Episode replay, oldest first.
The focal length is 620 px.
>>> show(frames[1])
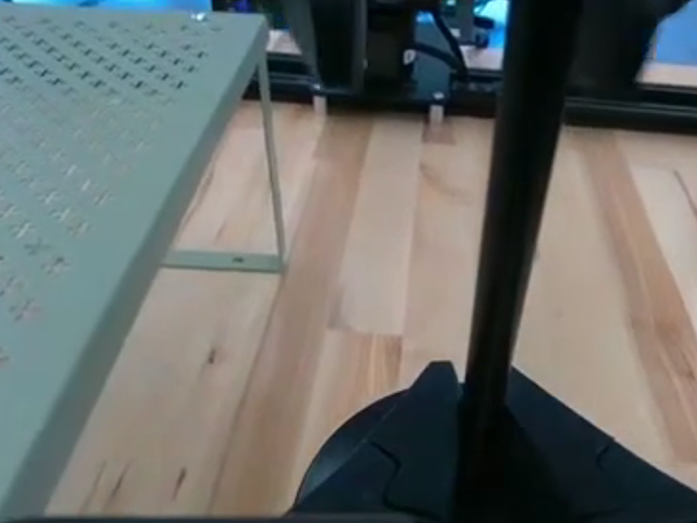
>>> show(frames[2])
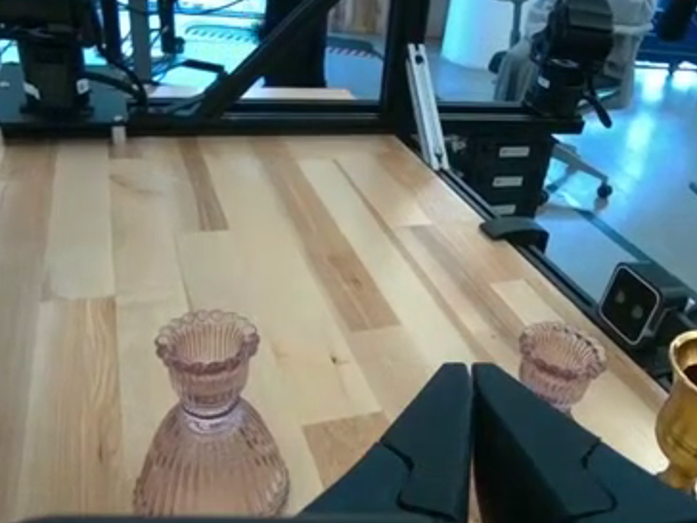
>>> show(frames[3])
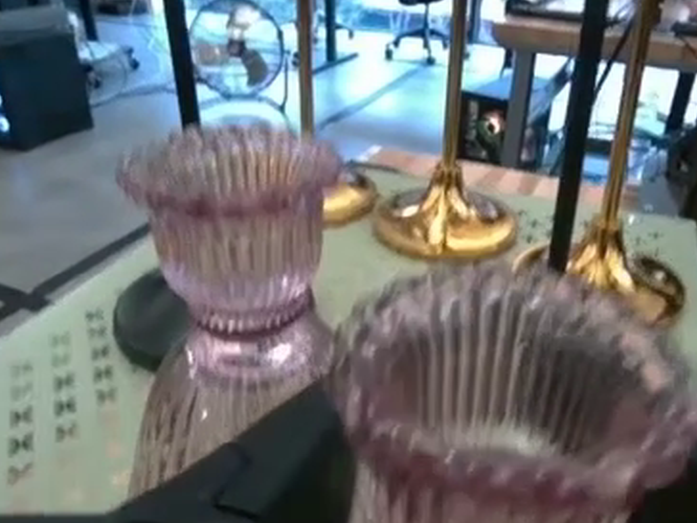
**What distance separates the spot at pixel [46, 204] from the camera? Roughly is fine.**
278 centimetres

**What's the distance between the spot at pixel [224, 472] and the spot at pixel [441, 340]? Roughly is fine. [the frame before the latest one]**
19 centimetres

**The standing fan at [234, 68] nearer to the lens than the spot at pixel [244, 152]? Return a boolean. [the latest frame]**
false

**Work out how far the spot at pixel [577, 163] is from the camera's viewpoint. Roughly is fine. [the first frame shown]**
52 centimetres

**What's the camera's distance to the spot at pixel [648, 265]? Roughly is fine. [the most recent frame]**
24 centimetres

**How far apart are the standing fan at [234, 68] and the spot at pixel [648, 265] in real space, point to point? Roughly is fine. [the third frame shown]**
397 centimetres

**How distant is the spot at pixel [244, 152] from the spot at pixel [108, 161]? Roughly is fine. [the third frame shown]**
331 centimetres

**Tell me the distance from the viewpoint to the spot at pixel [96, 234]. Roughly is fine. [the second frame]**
50 centimetres

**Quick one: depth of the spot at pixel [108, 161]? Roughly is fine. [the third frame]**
319 centimetres

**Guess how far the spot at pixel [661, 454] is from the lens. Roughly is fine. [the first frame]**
29 centimetres

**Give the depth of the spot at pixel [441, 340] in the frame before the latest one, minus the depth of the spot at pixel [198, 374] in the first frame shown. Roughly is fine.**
7 centimetres

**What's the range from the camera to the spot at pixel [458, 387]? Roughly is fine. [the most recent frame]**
9 centimetres

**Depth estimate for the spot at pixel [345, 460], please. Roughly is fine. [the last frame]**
9 centimetres

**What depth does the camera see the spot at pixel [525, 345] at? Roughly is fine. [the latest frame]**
9 centimetres

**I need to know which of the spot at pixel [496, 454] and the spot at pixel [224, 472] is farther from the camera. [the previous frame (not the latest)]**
the spot at pixel [224, 472]

